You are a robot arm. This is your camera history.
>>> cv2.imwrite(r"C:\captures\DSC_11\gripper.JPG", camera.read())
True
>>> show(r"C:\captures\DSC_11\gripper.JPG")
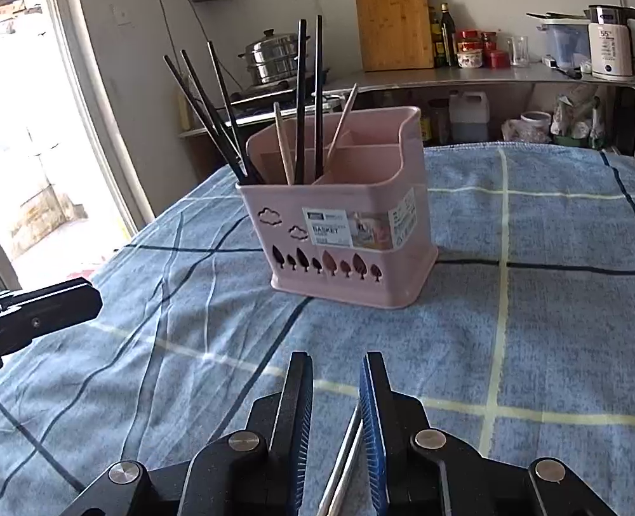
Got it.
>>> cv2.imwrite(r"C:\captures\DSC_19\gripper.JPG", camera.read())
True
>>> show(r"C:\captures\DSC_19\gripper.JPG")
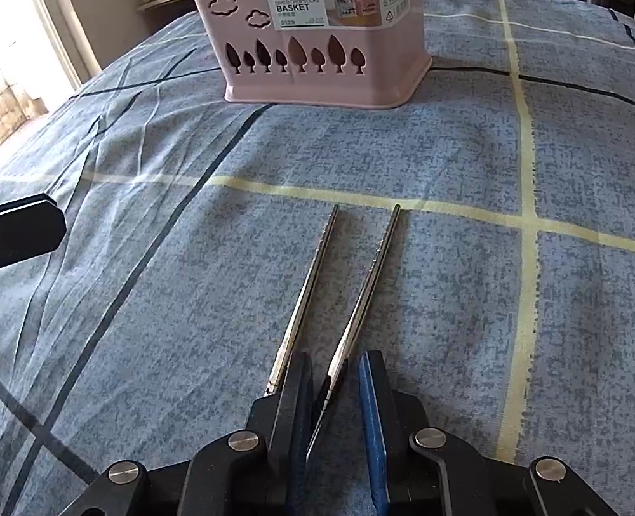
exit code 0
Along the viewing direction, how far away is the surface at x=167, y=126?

Roughly 0.267 meters

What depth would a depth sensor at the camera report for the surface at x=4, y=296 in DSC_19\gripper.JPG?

Roughly 0.190 meters

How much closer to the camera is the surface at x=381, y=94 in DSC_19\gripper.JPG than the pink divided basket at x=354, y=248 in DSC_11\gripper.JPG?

0.075 meters

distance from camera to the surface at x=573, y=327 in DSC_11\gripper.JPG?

Roughly 0.235 meters

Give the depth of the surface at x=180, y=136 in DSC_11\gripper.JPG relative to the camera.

Roughly 1.538 meters

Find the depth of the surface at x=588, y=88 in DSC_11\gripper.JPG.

Roughly 1.083 meters

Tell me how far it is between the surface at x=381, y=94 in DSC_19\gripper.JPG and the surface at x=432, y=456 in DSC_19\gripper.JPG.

Roughly 0.211 meters

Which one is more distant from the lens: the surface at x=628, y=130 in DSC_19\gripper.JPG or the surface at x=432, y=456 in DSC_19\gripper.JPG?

The surface at x=628, y=130 in DSC_19\gripper.JPG

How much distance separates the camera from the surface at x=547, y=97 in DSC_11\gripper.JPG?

Roughly 1.289 meters

